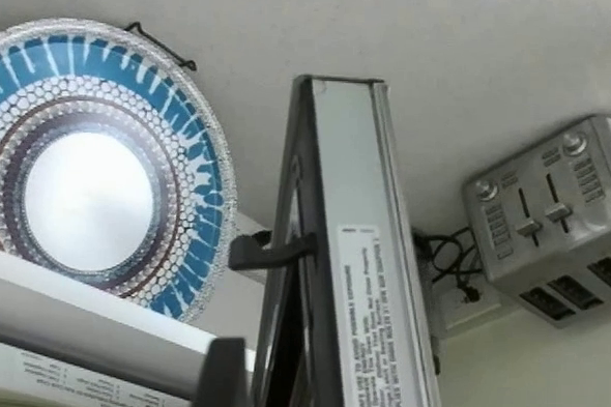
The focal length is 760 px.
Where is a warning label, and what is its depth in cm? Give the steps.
Position in the image: (374, 395)
Edge pixels: (345, 368), (397, 361)
Span in pixels = √((397 − 345)² + (368 − 361)²) = 52 px
Physical span ≈ 1.7 cm
Distance from the camera = focal length × physical span / span in pixels = 760 × 1.7 / 52 = 24.8 cm
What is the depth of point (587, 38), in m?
0.990
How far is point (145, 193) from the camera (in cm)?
97.3
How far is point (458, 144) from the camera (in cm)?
115.6
